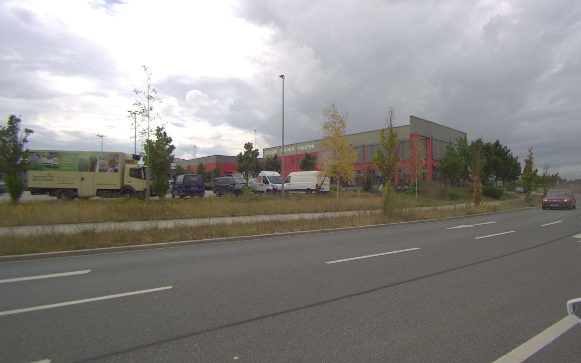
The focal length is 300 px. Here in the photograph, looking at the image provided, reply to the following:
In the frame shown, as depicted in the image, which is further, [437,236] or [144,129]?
[144,129]

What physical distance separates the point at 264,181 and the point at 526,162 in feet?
98.1

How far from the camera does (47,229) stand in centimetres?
898

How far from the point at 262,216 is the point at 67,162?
15.7 metres

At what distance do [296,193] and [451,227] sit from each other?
17106 mm

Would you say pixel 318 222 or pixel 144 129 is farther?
pixel 144 129

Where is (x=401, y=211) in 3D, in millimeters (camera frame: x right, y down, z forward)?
(5681, 1404, 15518)

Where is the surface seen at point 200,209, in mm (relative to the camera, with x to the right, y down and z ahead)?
(-4899, 1332, 15848)

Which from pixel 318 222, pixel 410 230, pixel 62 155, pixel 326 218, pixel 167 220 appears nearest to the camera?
pixel 410 230

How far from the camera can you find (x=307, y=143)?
70.7 metres

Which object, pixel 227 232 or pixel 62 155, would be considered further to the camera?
pixel 62 155

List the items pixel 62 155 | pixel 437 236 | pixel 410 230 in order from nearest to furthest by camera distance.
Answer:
1. pixel 437 236
2. pixel 410 230
3. pixel 62 155

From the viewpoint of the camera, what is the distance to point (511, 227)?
446 inches

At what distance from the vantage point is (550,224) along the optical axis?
12197 millimetres

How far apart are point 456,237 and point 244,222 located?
7509 millimetres

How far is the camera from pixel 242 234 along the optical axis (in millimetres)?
9157

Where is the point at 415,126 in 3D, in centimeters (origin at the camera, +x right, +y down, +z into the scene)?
(1908, -859, 4647)

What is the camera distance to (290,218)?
1297 centimetres

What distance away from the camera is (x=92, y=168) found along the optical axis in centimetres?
2071

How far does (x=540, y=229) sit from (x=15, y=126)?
25.6m

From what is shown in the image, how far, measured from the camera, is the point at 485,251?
6881 millimetres

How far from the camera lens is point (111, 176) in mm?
20757

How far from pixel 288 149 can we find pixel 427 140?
35.0 metres
